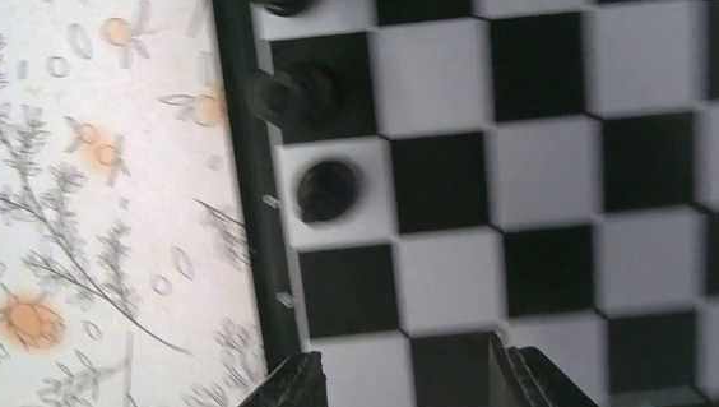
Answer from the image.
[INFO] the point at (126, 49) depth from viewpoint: 18 centimetres
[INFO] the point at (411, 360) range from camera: 18 centimetres
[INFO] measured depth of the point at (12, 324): 20 centimetres
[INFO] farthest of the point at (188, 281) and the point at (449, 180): The point at (188, 281)
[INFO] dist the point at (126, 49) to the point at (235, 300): 9 centimetres
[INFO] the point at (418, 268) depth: 17 centimetres
